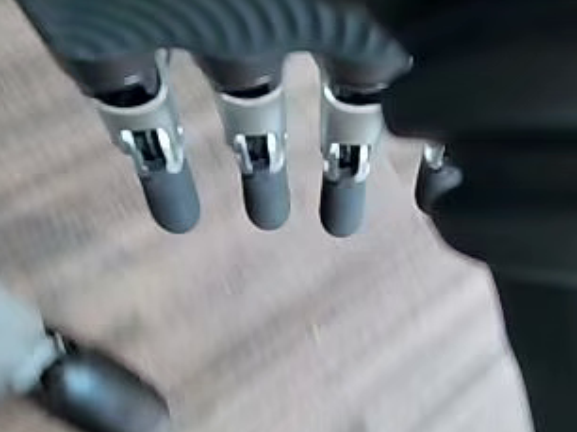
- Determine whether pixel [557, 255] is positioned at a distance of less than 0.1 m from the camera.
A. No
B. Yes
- B
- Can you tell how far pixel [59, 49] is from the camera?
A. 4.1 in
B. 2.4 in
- A
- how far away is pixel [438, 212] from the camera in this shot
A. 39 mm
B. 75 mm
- B
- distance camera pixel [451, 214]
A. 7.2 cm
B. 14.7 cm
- A
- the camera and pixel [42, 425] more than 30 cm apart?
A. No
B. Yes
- B
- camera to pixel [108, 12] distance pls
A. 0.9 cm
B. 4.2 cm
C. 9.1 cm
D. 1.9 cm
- C
